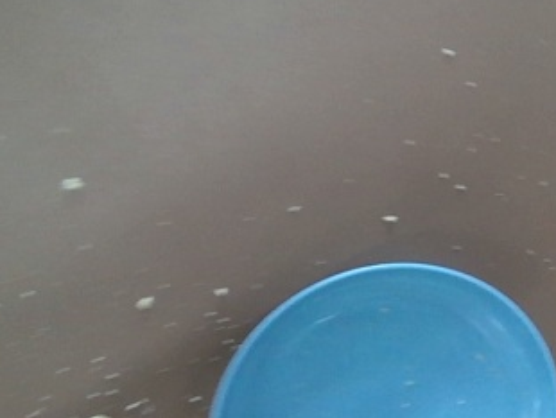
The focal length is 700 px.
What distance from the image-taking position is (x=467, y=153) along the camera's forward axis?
14.80 inches

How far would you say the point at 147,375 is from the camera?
0.372 meters

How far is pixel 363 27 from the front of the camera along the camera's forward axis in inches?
14.38

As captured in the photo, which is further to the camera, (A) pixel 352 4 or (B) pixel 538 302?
(B) pixel 538 302

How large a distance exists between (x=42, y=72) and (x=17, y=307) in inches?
4.60

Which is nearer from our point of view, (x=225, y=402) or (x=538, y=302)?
(x=225, y=402)

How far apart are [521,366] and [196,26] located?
0.251 m

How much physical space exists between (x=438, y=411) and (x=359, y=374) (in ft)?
0.176

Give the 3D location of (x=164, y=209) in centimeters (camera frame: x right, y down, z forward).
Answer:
(-5.7, 0.1, 36.5)

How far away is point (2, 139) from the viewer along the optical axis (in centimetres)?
35.5

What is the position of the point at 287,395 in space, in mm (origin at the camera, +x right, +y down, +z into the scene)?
(5, 101, 370)

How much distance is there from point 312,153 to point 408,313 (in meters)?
0.099

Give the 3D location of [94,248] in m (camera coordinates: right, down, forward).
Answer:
(-0.092, 0.021, 0.363)

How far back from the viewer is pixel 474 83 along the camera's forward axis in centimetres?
37.3

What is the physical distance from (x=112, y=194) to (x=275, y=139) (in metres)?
0.087

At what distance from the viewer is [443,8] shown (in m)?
0.368

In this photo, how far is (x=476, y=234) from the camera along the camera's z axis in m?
0.381

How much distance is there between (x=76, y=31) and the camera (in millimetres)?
354

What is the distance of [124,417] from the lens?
0.373 m

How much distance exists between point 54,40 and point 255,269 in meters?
0.147

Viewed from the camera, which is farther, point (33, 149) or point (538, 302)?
point (538, 302)
